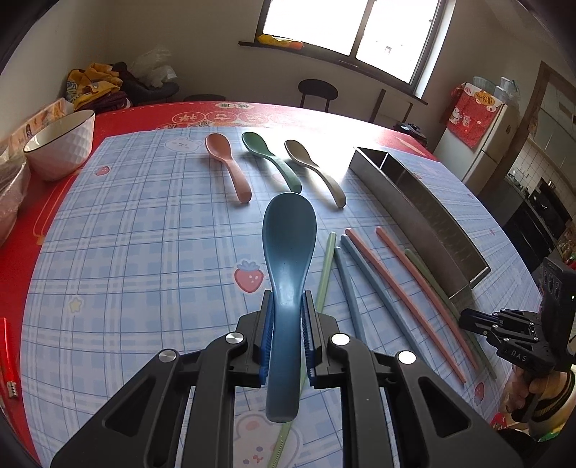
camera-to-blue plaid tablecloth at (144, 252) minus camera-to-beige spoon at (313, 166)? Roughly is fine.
-13 centimeters
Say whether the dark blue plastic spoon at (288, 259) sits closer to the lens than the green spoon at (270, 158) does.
yes
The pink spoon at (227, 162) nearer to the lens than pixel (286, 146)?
yes
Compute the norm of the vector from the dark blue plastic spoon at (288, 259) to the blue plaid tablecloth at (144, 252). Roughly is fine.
13 centimeters
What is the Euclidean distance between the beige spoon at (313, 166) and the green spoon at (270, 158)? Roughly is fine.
6 centimeters
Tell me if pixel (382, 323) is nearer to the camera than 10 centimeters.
no
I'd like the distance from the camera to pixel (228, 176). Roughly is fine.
27 centimeters
